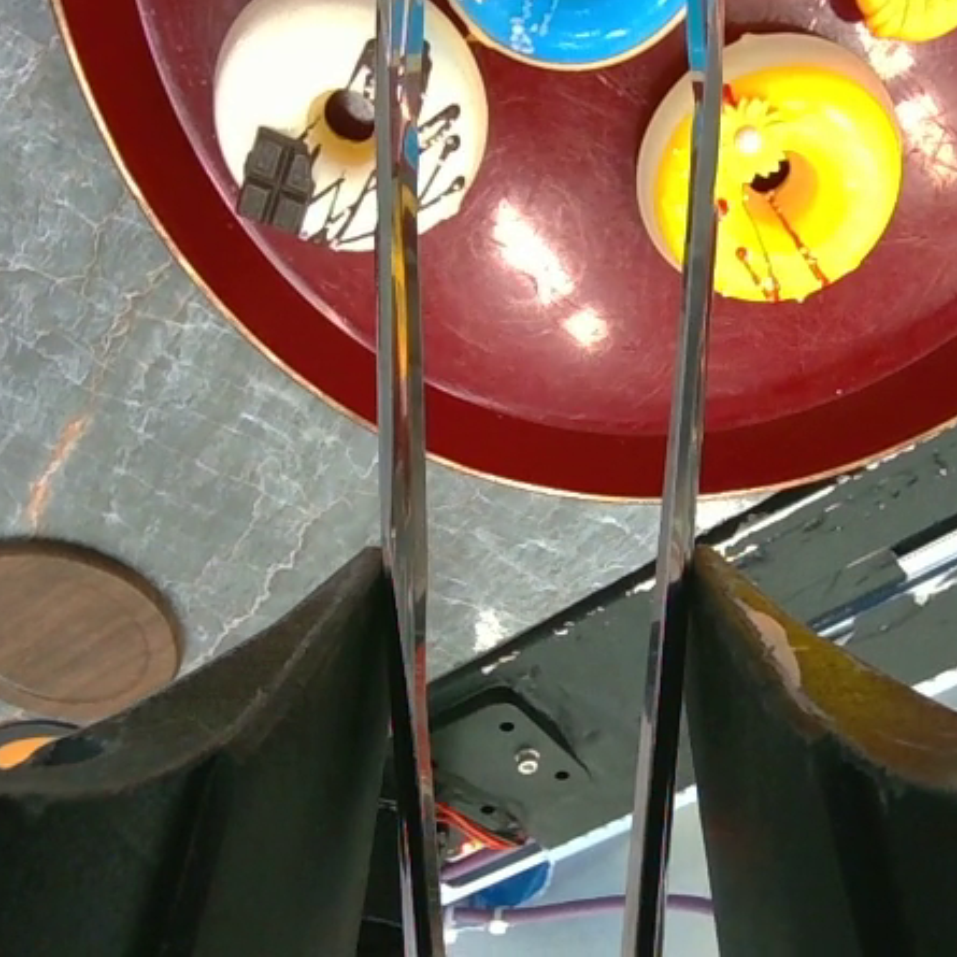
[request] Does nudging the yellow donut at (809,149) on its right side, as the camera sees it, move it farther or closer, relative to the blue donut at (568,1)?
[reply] closer
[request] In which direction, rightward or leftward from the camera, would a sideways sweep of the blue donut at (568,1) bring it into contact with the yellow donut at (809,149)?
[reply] rightward
